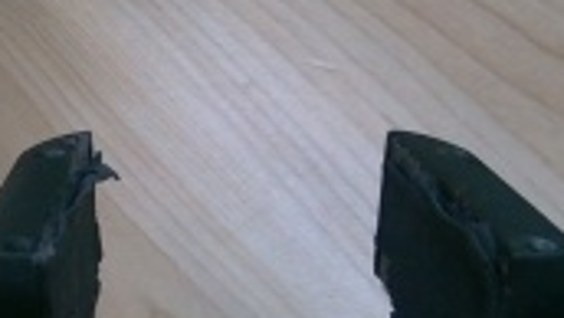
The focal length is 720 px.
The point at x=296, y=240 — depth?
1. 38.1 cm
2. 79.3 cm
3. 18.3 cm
3.

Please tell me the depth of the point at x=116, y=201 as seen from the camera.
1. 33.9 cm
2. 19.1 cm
2.

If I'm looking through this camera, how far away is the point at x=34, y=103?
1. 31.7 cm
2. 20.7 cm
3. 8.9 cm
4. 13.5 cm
2.

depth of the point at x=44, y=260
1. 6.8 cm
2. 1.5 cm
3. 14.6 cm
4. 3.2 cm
1.

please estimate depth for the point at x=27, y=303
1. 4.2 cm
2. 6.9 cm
2.

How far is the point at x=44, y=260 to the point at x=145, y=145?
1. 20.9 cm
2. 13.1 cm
2.

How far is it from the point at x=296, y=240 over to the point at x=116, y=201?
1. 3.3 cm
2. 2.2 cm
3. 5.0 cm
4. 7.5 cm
3.

